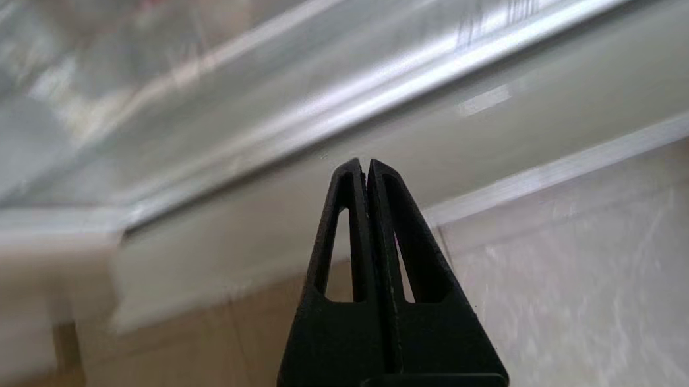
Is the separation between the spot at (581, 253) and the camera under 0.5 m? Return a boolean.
False

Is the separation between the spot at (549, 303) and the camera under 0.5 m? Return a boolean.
False

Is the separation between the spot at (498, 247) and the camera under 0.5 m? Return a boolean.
False

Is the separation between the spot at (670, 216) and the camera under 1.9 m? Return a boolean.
True

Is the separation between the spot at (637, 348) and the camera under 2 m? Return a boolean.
True

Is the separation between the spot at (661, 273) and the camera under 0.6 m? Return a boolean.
False

